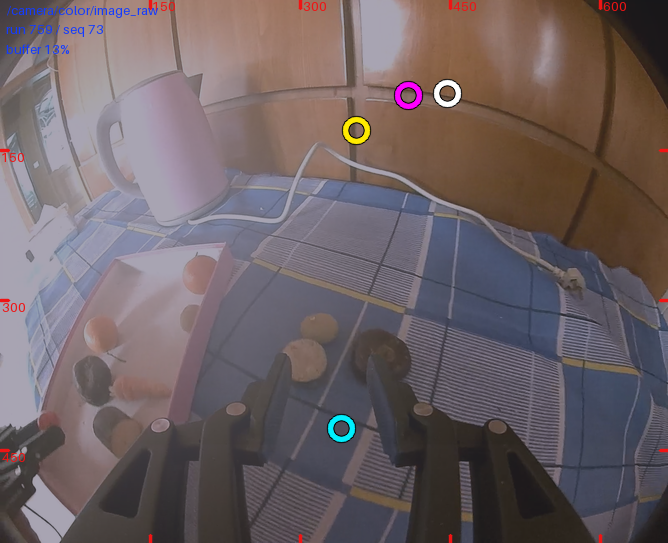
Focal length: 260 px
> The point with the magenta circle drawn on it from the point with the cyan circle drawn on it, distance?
approximately 39.5 cm
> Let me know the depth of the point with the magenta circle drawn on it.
approximately 26.7 cm
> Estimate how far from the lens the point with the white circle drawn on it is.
approximately 23.6 cm
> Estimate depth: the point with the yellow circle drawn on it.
approximately 33.7 cm
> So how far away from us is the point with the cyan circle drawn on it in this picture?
approximately 15.8 cm
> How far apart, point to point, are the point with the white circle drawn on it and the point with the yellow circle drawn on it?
approximately 15.3 cm
